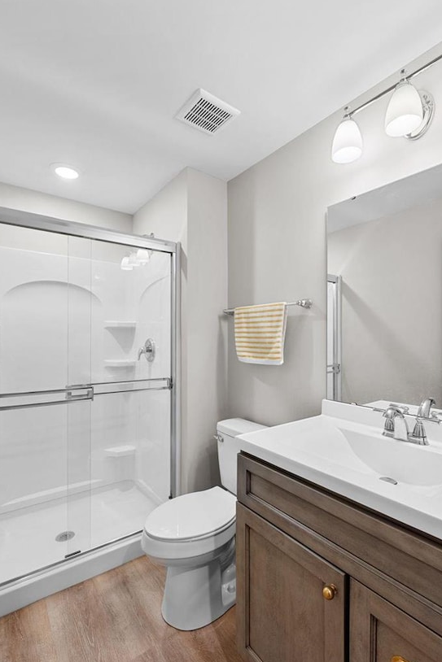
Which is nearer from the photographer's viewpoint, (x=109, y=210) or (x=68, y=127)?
(x=68, y=127)

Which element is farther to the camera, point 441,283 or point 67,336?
point 67,336

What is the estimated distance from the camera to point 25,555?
5.82 feet

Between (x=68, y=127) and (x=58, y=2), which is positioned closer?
(x=58, y=2)

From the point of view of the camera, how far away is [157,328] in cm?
216

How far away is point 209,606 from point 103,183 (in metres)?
2.49

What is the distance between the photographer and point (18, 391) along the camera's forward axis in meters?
1.76

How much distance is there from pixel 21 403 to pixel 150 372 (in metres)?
0.70

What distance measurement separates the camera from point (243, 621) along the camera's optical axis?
3.86ft

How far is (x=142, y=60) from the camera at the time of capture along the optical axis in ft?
4.31

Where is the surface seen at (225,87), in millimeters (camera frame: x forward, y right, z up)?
(1449, 22, 1037)

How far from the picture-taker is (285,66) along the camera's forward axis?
134 centimetres

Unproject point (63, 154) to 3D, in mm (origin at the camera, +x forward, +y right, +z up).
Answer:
(1981, -905, 1024)

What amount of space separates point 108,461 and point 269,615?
1.31 metres

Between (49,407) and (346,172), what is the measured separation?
6.35ft

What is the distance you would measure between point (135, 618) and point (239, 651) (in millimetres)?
561

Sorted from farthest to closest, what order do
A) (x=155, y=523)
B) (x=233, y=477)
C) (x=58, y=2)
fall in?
(x=233, y=477) > (x=155, y=523) > (x=58, y=2)

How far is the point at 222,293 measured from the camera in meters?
2.25

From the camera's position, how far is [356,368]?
4.85 feet

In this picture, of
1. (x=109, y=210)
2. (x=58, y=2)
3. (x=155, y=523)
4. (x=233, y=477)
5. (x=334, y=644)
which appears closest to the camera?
(x=334, y=644)

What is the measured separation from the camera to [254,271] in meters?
2.05

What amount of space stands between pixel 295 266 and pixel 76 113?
50.8 inches

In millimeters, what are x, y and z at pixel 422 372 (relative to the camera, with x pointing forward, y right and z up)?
(1254, 743, -153)
